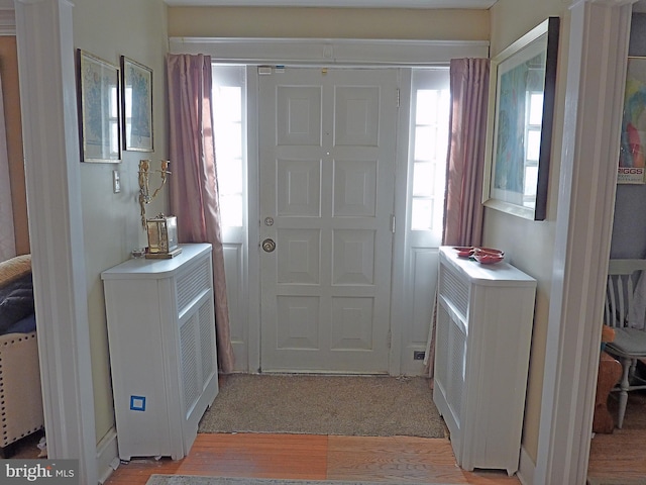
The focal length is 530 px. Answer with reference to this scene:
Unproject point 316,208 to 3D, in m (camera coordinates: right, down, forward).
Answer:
(-0.04, -0.22, 3.42)

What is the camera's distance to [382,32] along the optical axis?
3211 millimetres

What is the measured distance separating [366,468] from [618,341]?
5.17 ft

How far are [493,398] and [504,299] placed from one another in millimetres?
474

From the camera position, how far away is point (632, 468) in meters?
2.54

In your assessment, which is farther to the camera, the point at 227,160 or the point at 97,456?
the point at 227,160

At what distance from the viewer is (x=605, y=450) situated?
2.70m

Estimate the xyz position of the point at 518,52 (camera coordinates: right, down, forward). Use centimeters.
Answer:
(96, -94, 261)

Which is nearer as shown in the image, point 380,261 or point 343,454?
point 343,454

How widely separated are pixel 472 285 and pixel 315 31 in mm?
1818

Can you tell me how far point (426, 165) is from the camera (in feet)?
11.0

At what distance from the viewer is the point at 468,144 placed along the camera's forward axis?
316 centimetres

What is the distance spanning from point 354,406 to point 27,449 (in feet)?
5.66

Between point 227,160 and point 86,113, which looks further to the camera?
point 227,160

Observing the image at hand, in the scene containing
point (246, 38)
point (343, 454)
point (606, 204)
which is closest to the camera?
point (606, 204)

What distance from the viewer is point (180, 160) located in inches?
127

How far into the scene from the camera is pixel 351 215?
3.42m

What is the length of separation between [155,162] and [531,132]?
204 cm

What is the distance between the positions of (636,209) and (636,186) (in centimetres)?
14

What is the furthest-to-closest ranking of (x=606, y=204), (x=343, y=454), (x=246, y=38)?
(x=246, y=38)
(x=343, y=454)
(x=606, y=204)

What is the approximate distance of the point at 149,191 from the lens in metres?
3.01

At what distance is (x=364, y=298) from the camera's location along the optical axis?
11.5 feet

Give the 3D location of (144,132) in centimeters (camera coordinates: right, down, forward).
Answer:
(-96, -59, 287)
